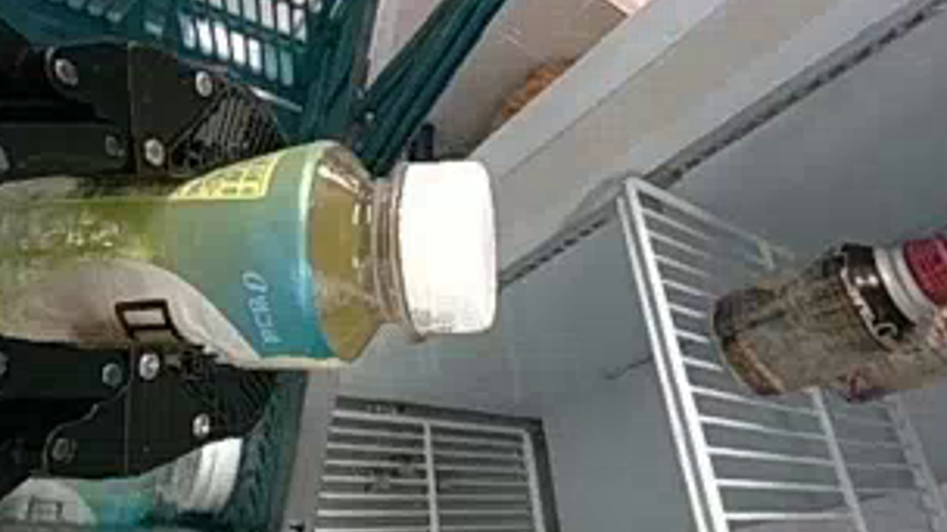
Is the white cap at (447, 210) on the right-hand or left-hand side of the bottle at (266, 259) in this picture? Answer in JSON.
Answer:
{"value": "right"}
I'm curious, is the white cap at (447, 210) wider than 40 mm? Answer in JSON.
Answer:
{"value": false}
